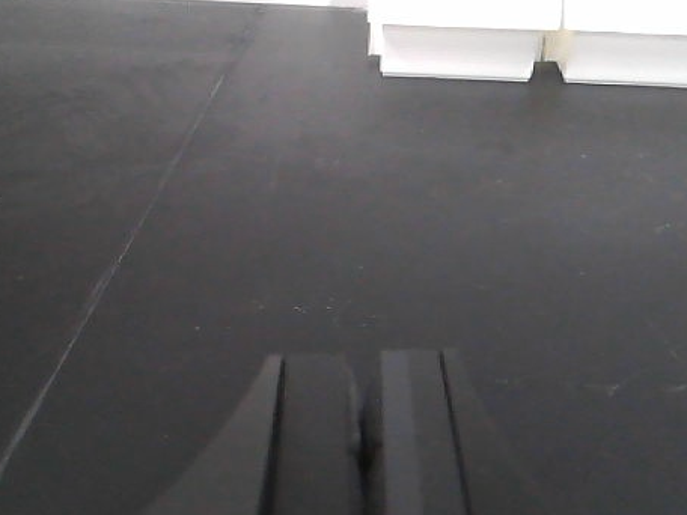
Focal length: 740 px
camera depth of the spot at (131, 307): 37.8 cm
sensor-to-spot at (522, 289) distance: 39.2 cm
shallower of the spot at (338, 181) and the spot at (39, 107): the spot at (338, 181)
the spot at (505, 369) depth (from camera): 34.3 cm
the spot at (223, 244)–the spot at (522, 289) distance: 16.6 cm
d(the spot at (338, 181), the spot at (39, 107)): 25.2 cm
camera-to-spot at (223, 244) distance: 42.3 cm
